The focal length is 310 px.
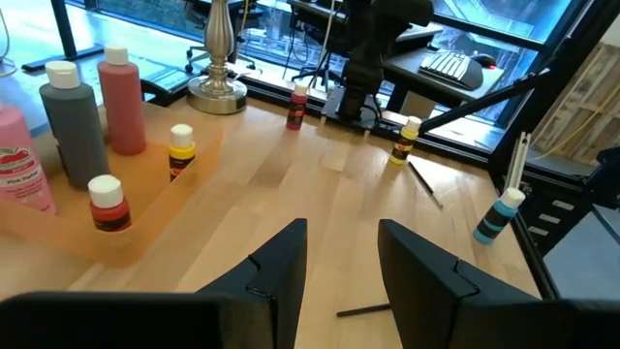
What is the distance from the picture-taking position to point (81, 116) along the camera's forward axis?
1.195 ft

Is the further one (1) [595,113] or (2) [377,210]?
(1) [595,113]

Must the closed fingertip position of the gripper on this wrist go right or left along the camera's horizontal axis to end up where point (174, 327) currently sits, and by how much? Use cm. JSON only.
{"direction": "left", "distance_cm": 2.6}

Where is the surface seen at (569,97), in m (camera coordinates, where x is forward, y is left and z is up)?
(2.884, -2.383, 0.746)

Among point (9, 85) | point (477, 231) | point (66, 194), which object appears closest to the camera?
point (66, 194)

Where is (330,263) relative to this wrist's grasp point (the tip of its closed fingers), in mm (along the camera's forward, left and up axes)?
(307, -14, -94)

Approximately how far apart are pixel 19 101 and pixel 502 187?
2554mm

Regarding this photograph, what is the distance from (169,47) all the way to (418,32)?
278.8 centimetres

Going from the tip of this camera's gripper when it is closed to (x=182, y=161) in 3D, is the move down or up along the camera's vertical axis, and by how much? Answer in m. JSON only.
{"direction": "up", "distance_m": 0.041}

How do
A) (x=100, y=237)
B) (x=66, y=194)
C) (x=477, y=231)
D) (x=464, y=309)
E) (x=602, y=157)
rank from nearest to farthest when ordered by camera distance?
(x=464, y=309)
(x=100, y=237)
(x=66, y=194)
(x=477, y=231)
(x=602, y=157)

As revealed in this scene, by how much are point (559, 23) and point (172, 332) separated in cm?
387.3

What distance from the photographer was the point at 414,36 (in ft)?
3.78

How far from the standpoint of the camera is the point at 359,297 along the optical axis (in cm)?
38.3

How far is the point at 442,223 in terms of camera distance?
0.54 meters

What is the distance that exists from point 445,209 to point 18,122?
0.60 m

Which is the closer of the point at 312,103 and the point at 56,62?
the point at 56,62

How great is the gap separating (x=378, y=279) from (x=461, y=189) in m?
0.33

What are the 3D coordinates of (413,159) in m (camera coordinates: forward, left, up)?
(0.694, -0.222, 0.040)

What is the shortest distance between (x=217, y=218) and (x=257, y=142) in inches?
8.44

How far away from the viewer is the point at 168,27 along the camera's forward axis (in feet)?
11.17

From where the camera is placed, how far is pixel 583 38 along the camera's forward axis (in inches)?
21.59

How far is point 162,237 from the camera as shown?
0.39 meters

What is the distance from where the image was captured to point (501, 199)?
1.589ft

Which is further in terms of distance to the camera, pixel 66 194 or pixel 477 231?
pixel 477 231

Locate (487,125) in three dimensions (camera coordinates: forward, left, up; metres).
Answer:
(3.432, -1.925, 0.574)

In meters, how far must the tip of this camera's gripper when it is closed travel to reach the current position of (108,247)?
0.31

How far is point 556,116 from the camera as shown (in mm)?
2997
